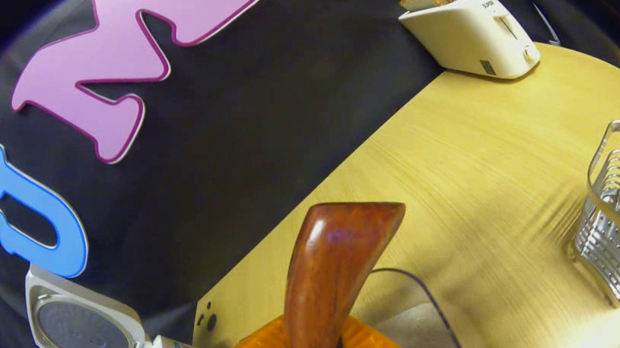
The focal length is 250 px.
Operator: Quick one: depth of the table at <487, 179>, in inches? Answer in a sentence.
Robot: The table at <487, 179> has a depth from the camera of 8.6 inches.
Operator: Need depth of the wooden spoon at <335, 279> from the camera. I need it in inches. Answer in a sentence.
Robot: Measured from the camera, the wooden spoon at <335, 279> is 2.6 inches away.
Operator: Quick check: how far is the table at <487, 179> from the wooden spoon at <335, 279>, in inches? Answer in a sentence.
Robot: The wooden spoon at <335, 279> lies at a distance from the table at <487, 179> of about 9.7 inches.
Operator: depth of the spot at <321, 97> relative to the spot at <153, 164>, how much more
I need it in inches. Answer in a sentence.
Robot: The range offset of the spot at <321, 97> beyond the spot at <153, 164> is 2.3 inches.
Operator: Tell me the distance from the viewpoint to the spot at <180, 150>. I need it in inches. Answer in a sentence.
Robot: The camera's distance to the spot at <180, 150> comes out to 13.0 inches.
